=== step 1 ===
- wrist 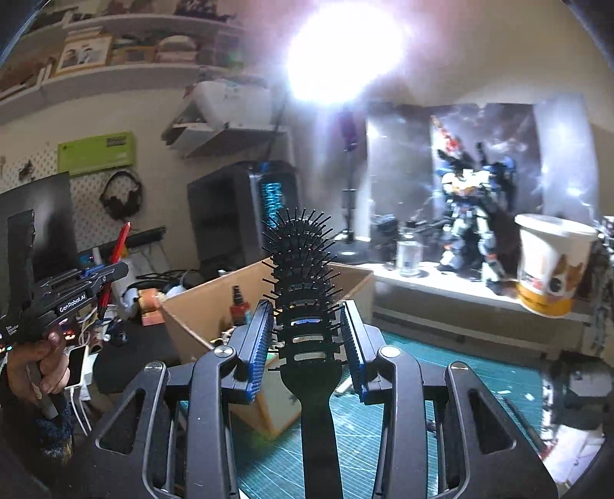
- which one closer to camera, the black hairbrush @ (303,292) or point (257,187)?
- the black hairbrush @ (303,292)
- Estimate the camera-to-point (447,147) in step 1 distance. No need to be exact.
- 42 centimeters
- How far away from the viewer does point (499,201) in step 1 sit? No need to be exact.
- 31 centimeters
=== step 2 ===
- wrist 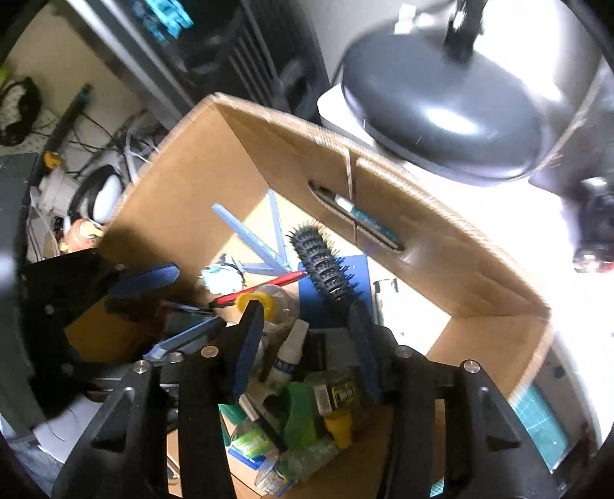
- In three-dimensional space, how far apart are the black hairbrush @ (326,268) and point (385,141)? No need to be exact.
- 15 centimeters
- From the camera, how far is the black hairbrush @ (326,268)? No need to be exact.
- 24 centimeters
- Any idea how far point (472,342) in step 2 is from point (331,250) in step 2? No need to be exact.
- 17 centimeters
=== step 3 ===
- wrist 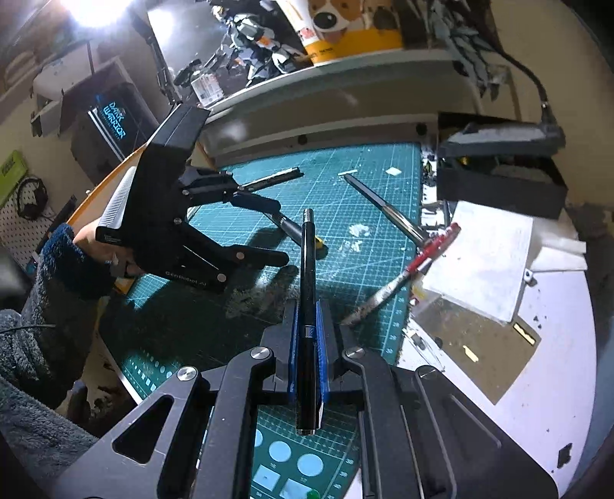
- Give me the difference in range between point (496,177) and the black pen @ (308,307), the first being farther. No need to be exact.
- 3 centimeters
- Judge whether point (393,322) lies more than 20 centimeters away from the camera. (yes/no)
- no
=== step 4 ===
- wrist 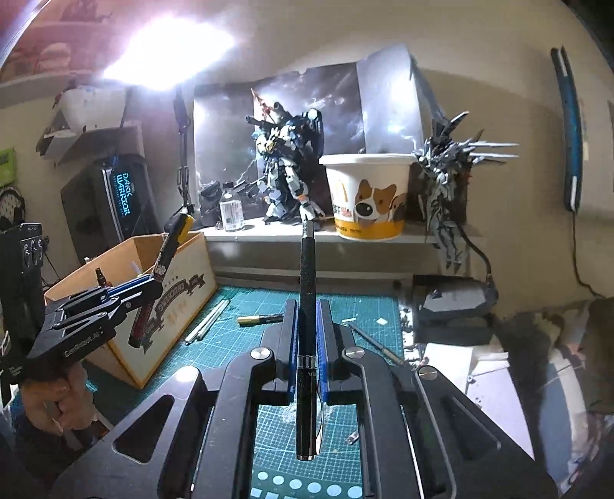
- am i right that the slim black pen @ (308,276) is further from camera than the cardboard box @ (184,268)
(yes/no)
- no
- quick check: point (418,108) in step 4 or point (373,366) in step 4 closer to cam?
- point (373,366) in step 4
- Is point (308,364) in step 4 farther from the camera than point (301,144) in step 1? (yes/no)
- no
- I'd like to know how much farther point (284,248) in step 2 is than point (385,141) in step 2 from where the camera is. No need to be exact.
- 16 centimeters
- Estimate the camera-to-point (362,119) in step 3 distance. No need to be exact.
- 37 centimeters
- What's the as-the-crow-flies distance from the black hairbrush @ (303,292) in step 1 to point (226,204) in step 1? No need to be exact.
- 63 centimeters
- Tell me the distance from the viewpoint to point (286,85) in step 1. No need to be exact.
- 65 centimeters
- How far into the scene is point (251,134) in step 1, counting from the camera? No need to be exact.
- 70 centimeters
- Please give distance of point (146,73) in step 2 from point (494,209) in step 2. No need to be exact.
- 26 centimeters
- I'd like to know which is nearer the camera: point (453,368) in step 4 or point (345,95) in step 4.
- point (453,368) in step 4
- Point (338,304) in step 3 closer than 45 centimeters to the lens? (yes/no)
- yes
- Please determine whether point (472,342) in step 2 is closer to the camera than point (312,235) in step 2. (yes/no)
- yes
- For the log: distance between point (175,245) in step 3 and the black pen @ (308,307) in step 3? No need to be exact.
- 12 centimeters
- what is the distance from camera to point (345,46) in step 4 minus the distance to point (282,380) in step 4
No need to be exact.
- 37 centimeters
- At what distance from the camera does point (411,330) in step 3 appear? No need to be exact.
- 15 centimeters
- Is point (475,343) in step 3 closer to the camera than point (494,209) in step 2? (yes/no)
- no
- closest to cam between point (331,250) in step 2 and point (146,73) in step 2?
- point (146,73) in step 2
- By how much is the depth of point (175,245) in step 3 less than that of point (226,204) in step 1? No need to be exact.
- 52 centimeters
